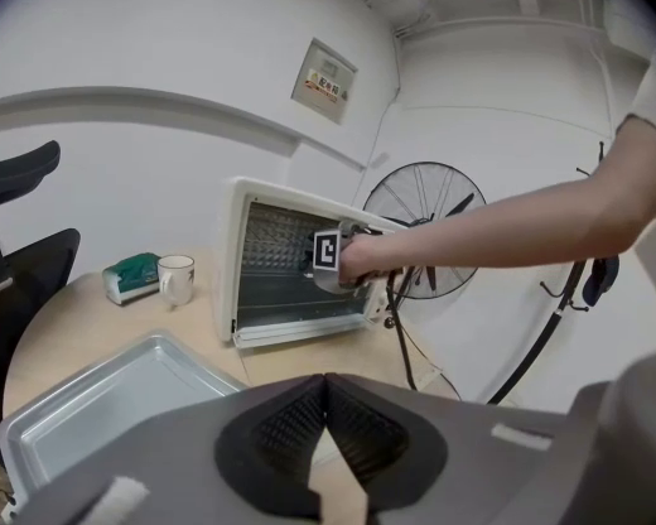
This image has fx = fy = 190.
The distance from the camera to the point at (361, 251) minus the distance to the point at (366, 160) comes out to -133 centimeters.
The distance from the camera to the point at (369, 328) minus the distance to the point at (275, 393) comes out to 40 centimeters.
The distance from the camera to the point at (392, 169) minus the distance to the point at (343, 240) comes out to 122 centimeters.
